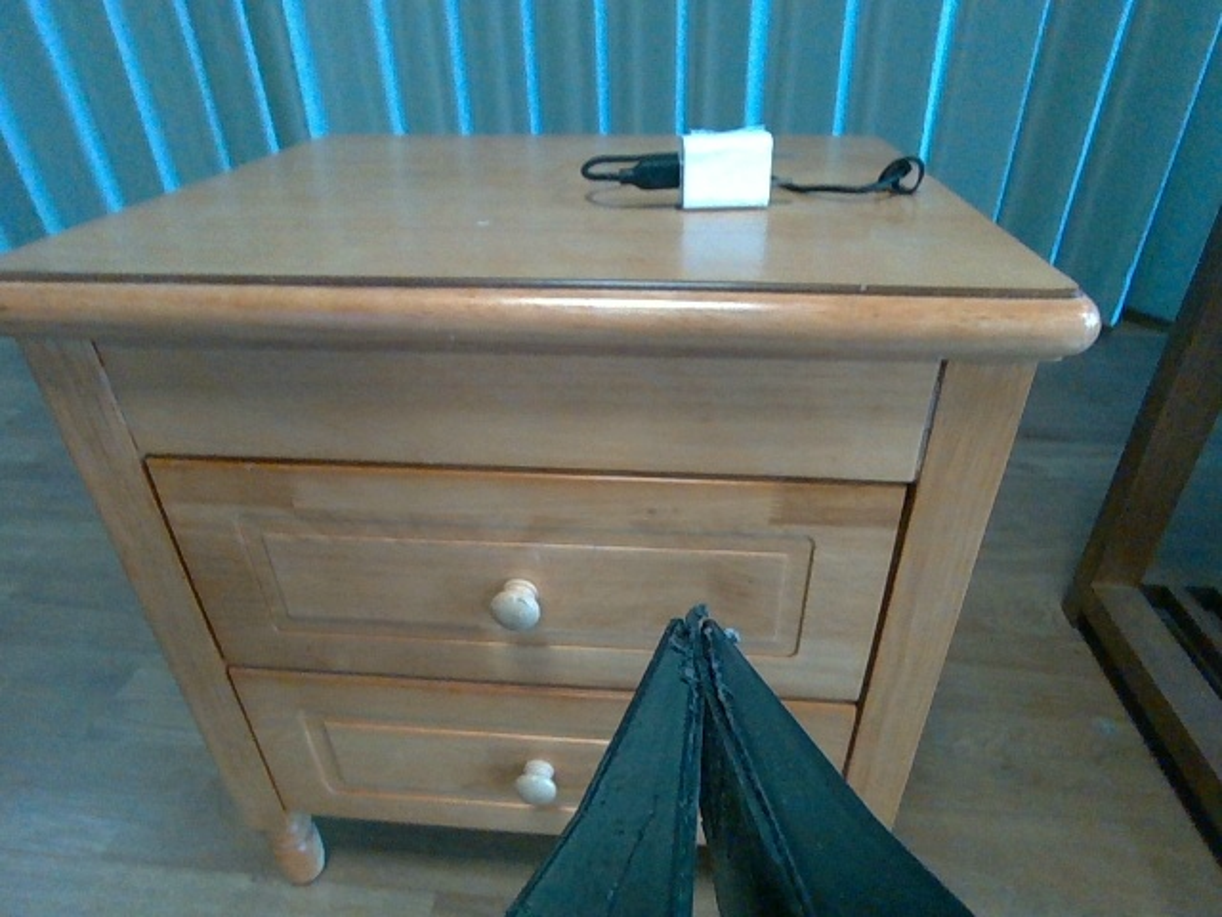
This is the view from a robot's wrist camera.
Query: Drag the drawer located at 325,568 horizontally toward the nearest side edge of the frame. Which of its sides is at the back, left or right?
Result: right
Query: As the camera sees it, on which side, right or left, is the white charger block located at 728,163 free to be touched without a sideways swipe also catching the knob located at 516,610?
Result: right
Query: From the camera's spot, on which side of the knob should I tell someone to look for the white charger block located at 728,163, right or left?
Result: right
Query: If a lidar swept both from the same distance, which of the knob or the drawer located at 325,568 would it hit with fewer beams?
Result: the knob
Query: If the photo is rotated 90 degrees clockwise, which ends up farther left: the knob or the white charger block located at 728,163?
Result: the knob
